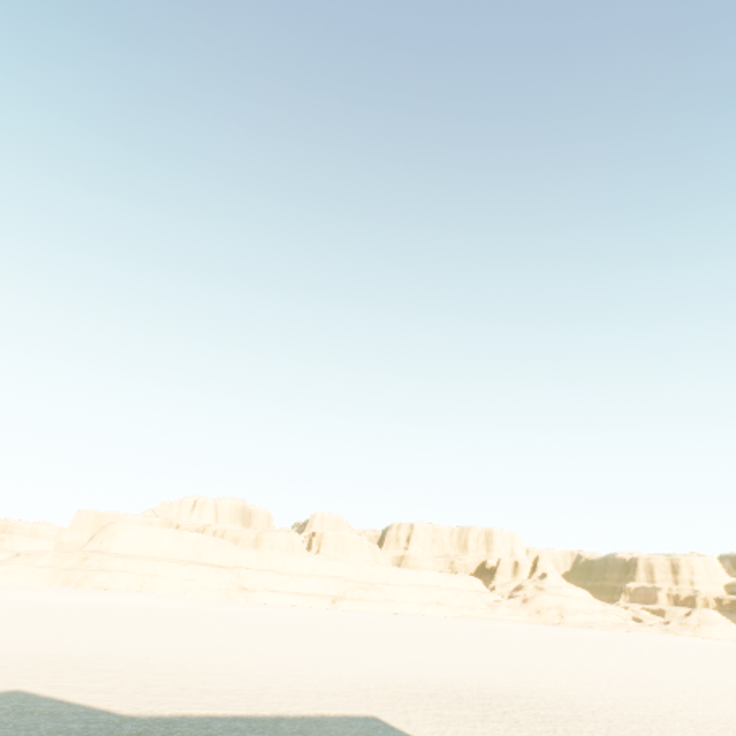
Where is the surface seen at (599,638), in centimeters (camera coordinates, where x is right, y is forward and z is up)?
(3135, 6469, -3715)

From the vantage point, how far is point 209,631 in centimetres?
3527

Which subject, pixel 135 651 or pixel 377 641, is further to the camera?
pixel 377 641

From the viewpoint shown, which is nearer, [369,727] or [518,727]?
[369,727]

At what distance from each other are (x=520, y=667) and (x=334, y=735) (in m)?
20.5

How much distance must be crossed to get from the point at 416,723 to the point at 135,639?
67.0 ft

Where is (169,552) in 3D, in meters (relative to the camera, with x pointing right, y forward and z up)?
(-29.15, 77.29, -28.43)

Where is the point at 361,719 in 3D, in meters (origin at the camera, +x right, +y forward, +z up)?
(-0.14, 14.15, -10.27)

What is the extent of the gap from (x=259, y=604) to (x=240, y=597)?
3.24 metres

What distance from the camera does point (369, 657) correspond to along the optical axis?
27772 mm

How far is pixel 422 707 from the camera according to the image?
1610cm

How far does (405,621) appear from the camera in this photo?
66977mm

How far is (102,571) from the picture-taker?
67.0 metres

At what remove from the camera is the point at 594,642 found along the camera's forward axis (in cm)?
5452

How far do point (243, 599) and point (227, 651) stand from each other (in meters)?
53.6

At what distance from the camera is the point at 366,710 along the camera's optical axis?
597 inches

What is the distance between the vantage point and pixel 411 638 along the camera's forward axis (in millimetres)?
42465

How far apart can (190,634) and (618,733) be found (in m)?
26.7

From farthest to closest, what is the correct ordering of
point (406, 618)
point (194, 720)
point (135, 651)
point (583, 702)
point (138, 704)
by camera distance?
point (406, 618) > point (135, 651) > point (583, 702) > point (138, 704) > point (194, 720)

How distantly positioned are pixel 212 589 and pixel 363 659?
53818 mm

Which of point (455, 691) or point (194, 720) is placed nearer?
point (194, 720)

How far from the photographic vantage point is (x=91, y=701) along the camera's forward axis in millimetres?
14261

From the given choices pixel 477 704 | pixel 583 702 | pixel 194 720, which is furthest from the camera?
pixel 583 702
